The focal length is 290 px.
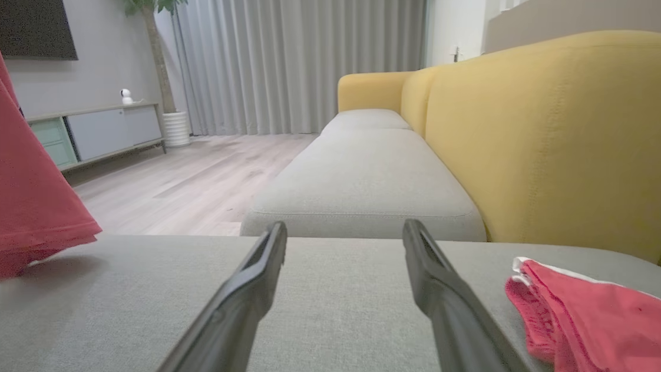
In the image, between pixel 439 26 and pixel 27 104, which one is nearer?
pixel 27 104

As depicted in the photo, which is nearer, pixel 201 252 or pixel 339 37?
pixel 201 252

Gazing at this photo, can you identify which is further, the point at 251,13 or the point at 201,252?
the point at 251,13

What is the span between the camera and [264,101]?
3.89 metres

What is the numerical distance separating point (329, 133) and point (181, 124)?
2.50m

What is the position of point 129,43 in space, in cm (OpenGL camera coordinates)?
(-204.7, 144.8, -306.0)

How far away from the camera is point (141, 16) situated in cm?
321.4

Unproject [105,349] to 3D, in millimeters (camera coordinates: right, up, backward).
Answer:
(-207, -150, -255)

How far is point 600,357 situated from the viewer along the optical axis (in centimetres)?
17.2

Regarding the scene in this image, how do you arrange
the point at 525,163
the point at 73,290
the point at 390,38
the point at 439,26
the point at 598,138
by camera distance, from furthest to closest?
the point at 390,38, the point at 439,26, the point at 525,163, the point at 598,138, the point at 73,290

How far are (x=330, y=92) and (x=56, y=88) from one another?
8.564ft

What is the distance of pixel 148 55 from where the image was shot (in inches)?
130.01

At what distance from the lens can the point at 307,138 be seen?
3.49m

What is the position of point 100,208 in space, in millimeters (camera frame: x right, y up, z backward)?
(-1306, -131, -1653)

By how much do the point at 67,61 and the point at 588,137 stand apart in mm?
3361

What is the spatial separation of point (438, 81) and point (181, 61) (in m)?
3.68

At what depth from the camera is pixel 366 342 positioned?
0.807 feet

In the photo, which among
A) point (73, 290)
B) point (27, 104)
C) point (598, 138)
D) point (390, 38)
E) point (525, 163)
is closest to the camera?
point (73, 290)

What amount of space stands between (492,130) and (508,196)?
6.80 inches

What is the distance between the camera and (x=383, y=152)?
1014 millimetres

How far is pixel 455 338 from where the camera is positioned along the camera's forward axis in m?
0.06

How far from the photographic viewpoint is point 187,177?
7.149 ft

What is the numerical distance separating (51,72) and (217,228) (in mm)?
2167
